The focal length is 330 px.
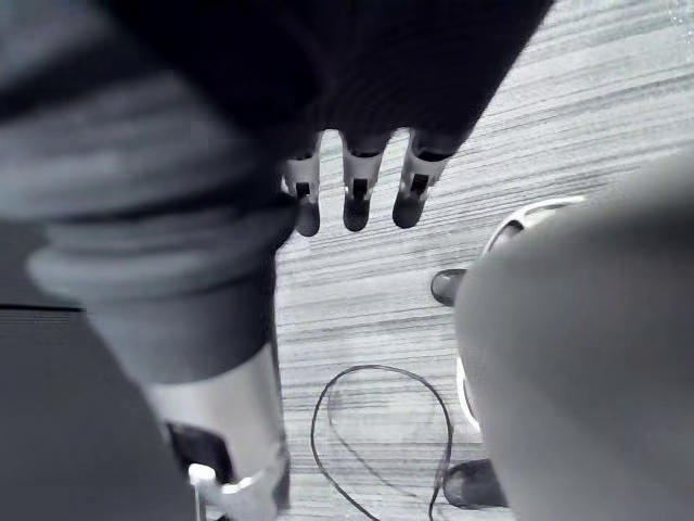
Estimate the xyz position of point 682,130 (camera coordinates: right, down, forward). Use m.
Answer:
(0.542, -0.222, 0.498)

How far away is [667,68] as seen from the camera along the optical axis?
1.685ft

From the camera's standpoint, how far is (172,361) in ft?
0.201

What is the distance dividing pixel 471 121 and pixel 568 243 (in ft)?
0.414

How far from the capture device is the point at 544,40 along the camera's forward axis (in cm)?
58.6

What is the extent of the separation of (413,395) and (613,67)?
660mm

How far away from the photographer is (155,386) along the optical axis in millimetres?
64

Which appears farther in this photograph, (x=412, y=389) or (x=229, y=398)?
(x=412, y=389)

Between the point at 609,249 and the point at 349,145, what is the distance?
13.5 centimetres

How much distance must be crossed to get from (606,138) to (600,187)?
8.4 cm

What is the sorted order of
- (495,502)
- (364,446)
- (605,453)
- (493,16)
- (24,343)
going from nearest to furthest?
1. (493,16)
2. (605,453)
3. (24,343)
4. (495,502)
5. (364,446)

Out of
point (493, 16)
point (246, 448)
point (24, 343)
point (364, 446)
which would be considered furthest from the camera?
point (364, 446)

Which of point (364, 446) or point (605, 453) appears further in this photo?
point (364, 446)

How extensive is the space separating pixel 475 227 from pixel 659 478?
1.670ft

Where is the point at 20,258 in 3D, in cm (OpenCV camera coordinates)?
(-28.3, -1.2, 28.7)

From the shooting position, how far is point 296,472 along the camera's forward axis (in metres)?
0.646

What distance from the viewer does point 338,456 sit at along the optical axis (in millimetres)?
623

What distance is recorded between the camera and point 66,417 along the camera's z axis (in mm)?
302

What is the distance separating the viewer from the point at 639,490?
12.7cm

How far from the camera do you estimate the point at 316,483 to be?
0.630 metres

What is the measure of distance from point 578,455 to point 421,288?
46.8cm

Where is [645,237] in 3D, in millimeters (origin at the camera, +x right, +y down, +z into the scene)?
(138, -16, 145)

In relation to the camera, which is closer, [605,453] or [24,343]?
[605,453]
